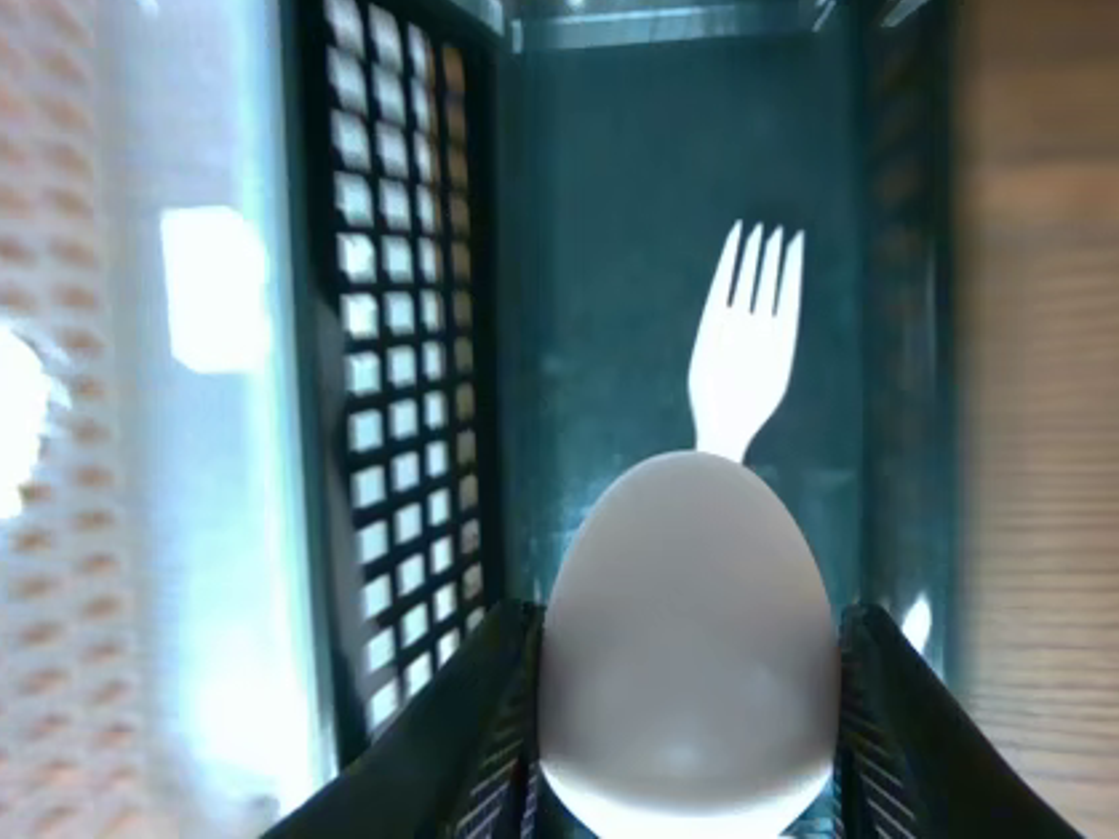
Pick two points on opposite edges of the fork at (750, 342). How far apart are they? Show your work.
Physical size ≈ 2.6 cm
Opposite edges: (699, 333), (793, 351)
Size in the image = √((793 - 699)² + (351 - 333)²) = 96 px
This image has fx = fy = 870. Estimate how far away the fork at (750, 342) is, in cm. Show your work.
Distance from the camera = focal length × physical size / size in the image = 870 × 2.6 / 96 = 23.6 cm
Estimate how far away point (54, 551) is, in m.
0.282
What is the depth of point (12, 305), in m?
0.277
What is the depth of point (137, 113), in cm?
26.5
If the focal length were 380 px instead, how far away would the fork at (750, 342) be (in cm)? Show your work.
Distance from the camera = focal length × physical size / size in the image = 380 × 2.6 / 96 = 10.3 cm
